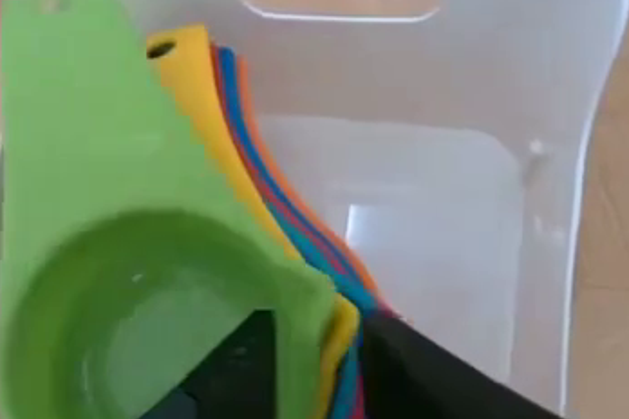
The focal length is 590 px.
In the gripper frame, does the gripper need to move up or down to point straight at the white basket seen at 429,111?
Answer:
Up
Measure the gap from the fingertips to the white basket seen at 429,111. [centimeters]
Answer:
Roughly 11.5 centimeters
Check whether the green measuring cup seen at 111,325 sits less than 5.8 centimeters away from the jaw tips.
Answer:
Yes
